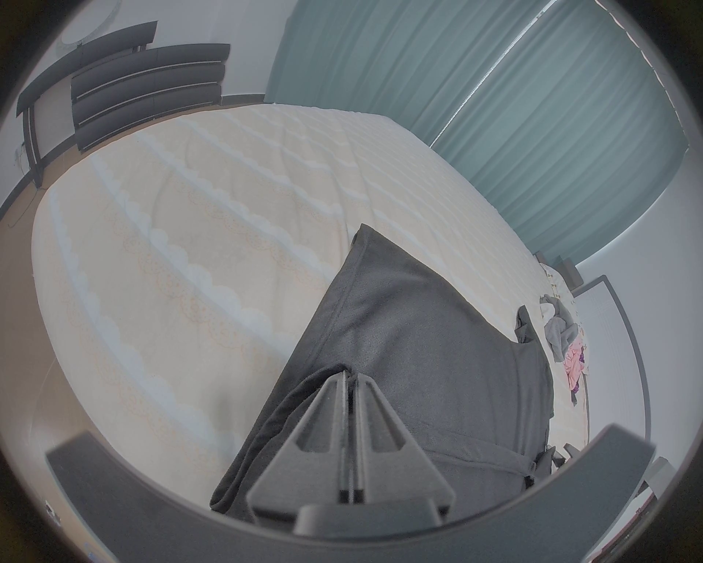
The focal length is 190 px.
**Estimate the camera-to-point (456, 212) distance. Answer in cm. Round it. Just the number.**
46

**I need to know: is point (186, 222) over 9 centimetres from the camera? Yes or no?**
Yes

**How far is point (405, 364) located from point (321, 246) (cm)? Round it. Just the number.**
14

